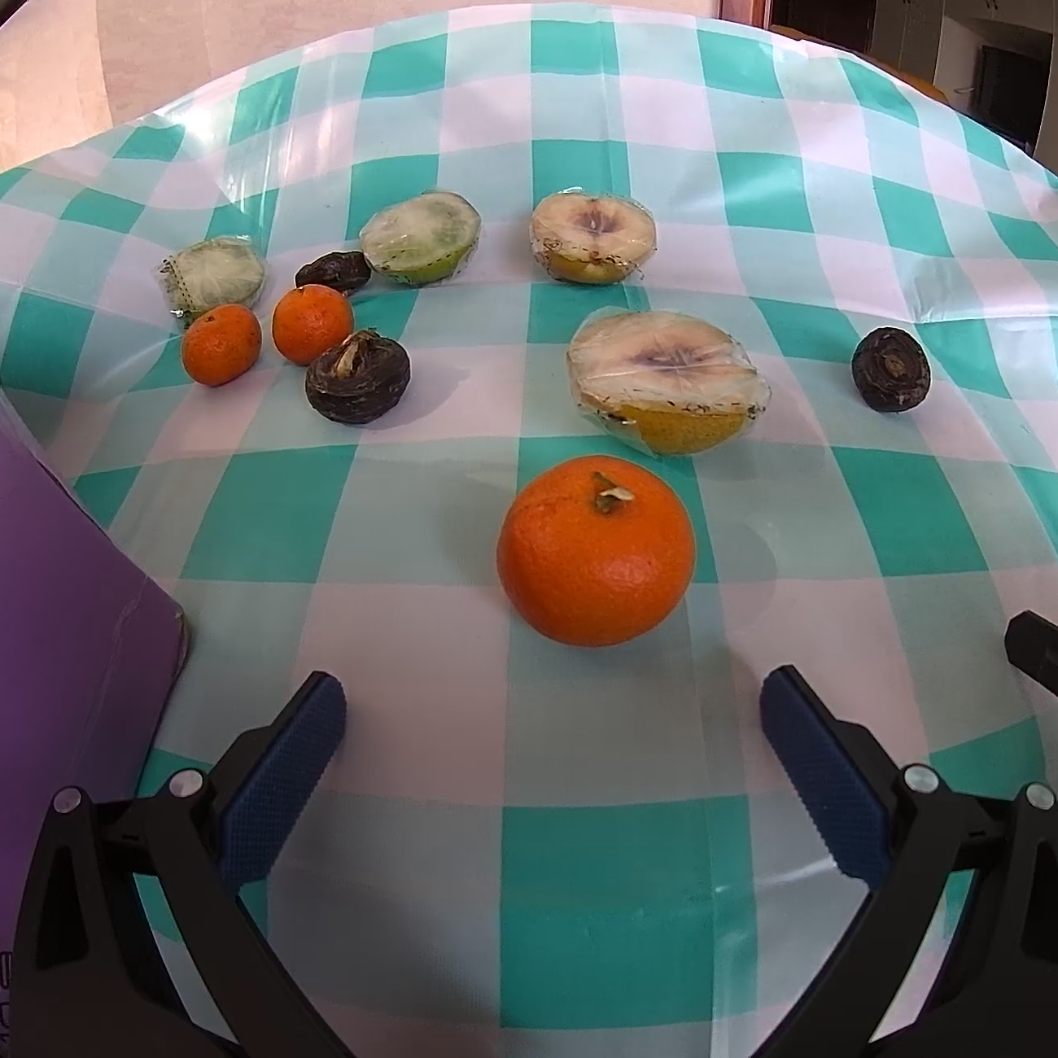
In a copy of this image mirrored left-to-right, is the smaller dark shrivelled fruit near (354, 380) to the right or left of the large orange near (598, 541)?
right
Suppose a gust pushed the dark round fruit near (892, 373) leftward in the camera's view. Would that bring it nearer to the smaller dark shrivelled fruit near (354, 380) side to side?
yes
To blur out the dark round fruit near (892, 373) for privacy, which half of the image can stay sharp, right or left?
left
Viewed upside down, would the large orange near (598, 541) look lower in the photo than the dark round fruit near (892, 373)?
no
